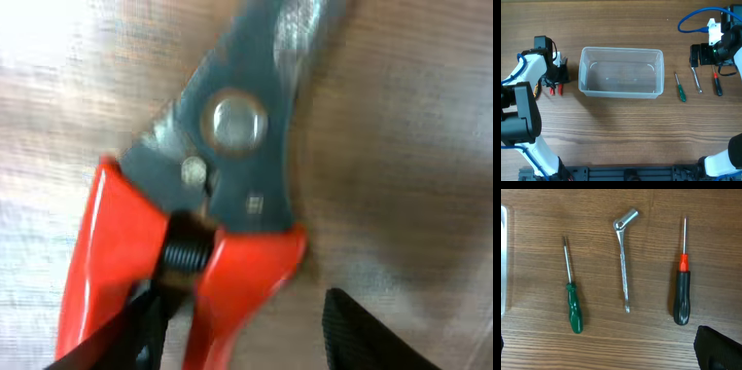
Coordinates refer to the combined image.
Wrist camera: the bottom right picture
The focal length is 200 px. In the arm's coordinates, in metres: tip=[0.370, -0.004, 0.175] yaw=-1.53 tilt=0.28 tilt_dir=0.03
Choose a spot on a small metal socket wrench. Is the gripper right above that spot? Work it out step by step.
Small metal socket wrench: at (623, 268)
Spot straight below the gripper: (599, 266)
Gap right in the image ≈ 0.034 m
Gap up in the image ≈ -0.003 m
Image right, in the arm's axes = (cos(yaw), sin(yaw)) = (cos(-1.53), sin(-1.53)) = (0.041, -0.999)
Image up, in the arm's axes = (-sin(yaw), cos(yaw)) = (0.999, 0.041)
Move = gap right · image right + gap up · image up = 0.034 · (0.041, -0.999) + (-0.003) · (0.999, 0.041) = (-0.002, -0.034) m
New position = tip + move = (0.370, -0.004) + (-0.002, -0.034) = (0.368, -0.038) m
Distance to move = √((-0.002)² + (-0.034)²) = 0.034 m
Lined up (within 0.02 m)? 0.034 ≥ 0.02, so no
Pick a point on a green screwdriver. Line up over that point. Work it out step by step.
Green screwdriver: at (573, 312)
Spot straight below the gripper: (599, 266)
Gap right in the image ≈ -0.036 m
Gap up in the image ≈ -0.064 m
Image right, in the arm's axes = (cos(yaw), sin(yaw)) = (cos(-1.53), sin(-1.53)) = (0.041, -0.999)
Image up, in the arm's axes = (-sin(yaw), cos(yaw)) = (0.999, 0.041)
Move = gap right · image right + gap up · image up = -0.036 · (0.041, -0.999) + (-0.064) · (0.999, 0.041) = (-0.065, 0.033) m
New position = tip + move = (0.370, -0.004) + (-0.065, 0.033) = (0.305, 0.029) m
Distance to move = √((-0.065)² + 0.033²) = 0.073 m
Lined up already (within 0.02 m)? 0.073 ≥ 0.02, so no
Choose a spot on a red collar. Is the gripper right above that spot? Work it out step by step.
Red collar: at (683, 263)
Spot straight below the gripper: (599, 266)
Gap right in the image ≈ 0.112 m
Gap up in the image ≈ 0.006 m
Image right, in the arm's axes = (cos(yaw), sin(yaw)) = (cos(-1.53), sin(-1.53)) = (0.041, -0.999)
Image up, in the arm's axes = (-sin(yaw), cos(yaw)) = (0.999, 0.041)
Move = gap right · image right + gap up · image up = 0.112 · (0.041, -0.999) + 0.006 · (0.999, 0.041) = (0.011, -0.112) m
New position = tip + move = (0.370, -0.004) + (0.011, -0.112) = (0.381, -0.116) m
Distance to move = √(0.011² + (-0.112)²) = 0.113 m
Lined up (within 0.02 m)? 0.113 ≥ 0.02, so no
